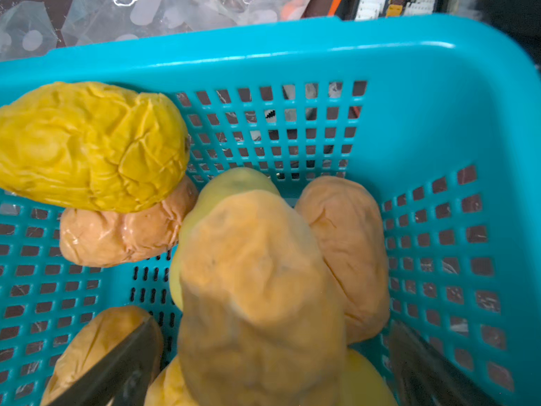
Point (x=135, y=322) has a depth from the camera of 0.150 m.
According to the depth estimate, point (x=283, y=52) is 0.096 m from the camera.
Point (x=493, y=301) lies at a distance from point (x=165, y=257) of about 0.195 m.
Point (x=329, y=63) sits 0.097 m from the camera.
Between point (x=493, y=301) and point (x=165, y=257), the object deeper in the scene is point (x=165, y=257).
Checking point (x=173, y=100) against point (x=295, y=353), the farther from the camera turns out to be point (x=173, y=100).
